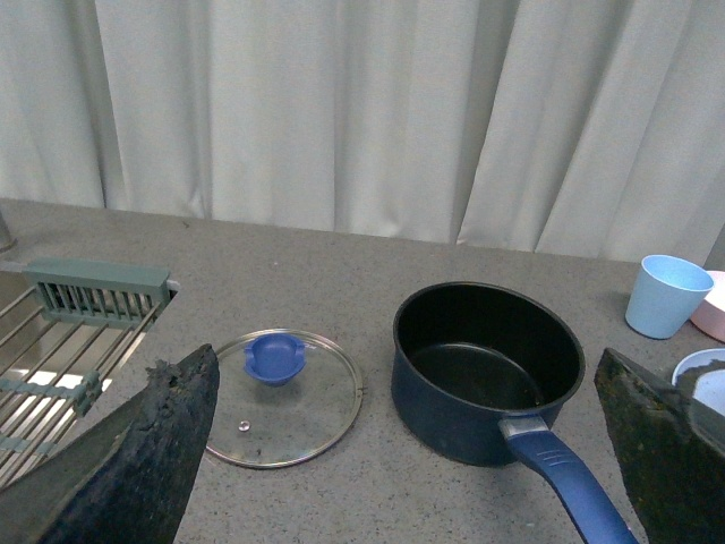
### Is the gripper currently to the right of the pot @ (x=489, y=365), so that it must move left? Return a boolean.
False

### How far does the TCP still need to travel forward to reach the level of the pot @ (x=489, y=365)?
About 0.299 m, forward only.

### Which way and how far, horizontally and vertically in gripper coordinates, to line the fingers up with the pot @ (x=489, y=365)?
It's 0.130 m to the right and 0.260 m down.

